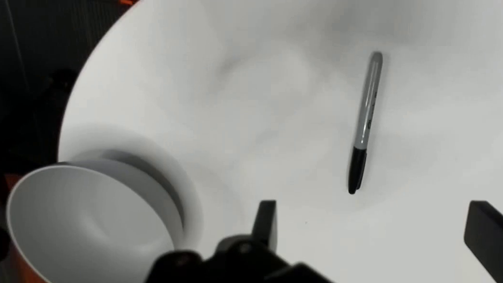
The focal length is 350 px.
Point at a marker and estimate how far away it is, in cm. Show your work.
Position in the image: (366, 115)
Edges: (352, 193), (376, 52)
Size in pixels = √((376 - 352)² + (193 - 52)²) = 143 px
Actual size ≈ 13.9 cm
Depth = focal length · actual size / size in pixels = 350 · 13.9 / 143 = 34.0 cm
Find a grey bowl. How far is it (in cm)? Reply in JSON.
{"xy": [91, 230], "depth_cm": 41.1}
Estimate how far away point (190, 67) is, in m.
0.33
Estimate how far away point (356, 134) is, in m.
0.34
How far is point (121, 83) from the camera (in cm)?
34.3
